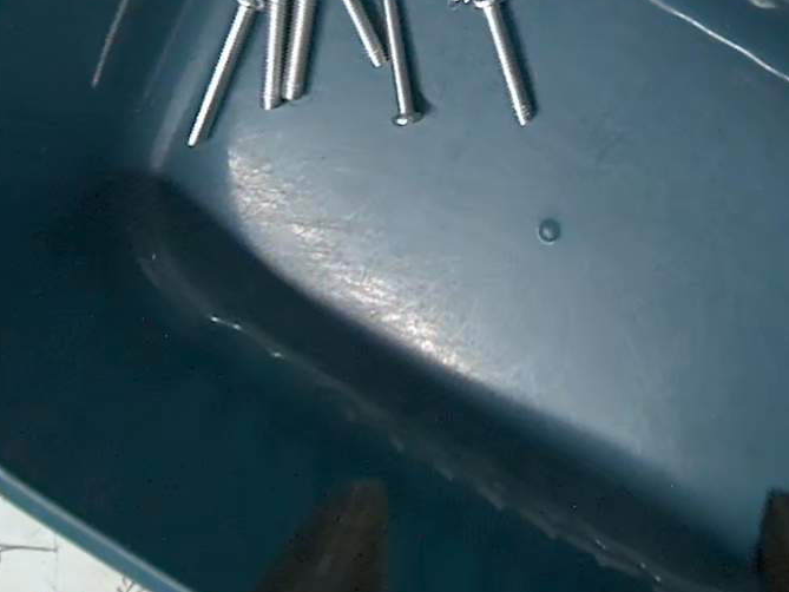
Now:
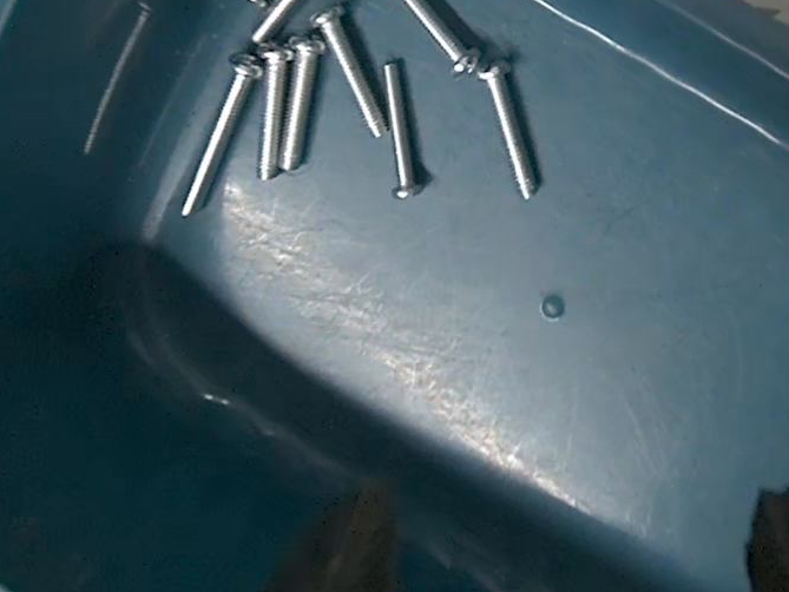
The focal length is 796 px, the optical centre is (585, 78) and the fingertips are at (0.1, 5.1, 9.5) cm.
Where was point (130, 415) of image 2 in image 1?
[142, 338]
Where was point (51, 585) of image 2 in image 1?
[81, 499]
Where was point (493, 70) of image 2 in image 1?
out of view
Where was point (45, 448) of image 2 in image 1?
[61, 366]
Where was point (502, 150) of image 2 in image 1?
[499, 78]
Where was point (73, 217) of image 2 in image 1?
[81, 149]
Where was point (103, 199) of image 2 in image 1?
[110, 131]
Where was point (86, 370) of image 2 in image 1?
[99, 297]
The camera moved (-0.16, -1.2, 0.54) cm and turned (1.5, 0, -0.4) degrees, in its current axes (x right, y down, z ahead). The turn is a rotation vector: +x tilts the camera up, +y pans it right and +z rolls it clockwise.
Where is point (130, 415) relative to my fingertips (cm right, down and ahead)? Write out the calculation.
Same point in image 1: (142, 338)
Lens distortion: small
Corrected for the turn = (142, 338) rotated by (-1.5, 0, 0.4) degrees = (136, 358)
Shift in y = 358 - 415 = -57 px
Pixels from centre = 358 - 78 = 280 px
Depth = (focal length · move down - pixels from centre · move ahead) / shift = (796 · (-1.2) - 280 · 0.54) / (-57) = (-955.2 - 151.2) / (-57) = -1106.4 / (-57) = 19.4 cm
Right of the camera ≈ -11.1 cm
Down from the camera ≈ 7.7 cm
From the fingertips = (right, down, depth) - fingertips = (-11.1, 7.7, 19.4) - (0.1, 5.1, 9.5) = (-11.2, 2.6, 9.9) cm
Between the fingers? no
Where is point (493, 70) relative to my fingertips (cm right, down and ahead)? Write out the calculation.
Same point in image 1: out of view, so can't triangulate
Depth by eye ≈ 20.1 cm
Right of the camera = (x - centre x) · depth / focal length = (493 - 585) · 20.1 / 796 = -2.3 cm
Down from the camera = (y - centre y) · depth / focal length = (70 - 78) · 20.1 / 796 = -0.2 cm
From the fingertips = (right, down, depth) - fingertips = (-2.3, -0.2, 20.1) - (0.1, 5.1, 9.5) = (-2.4, -5.3, 10.6) cm
Between the fingers? no
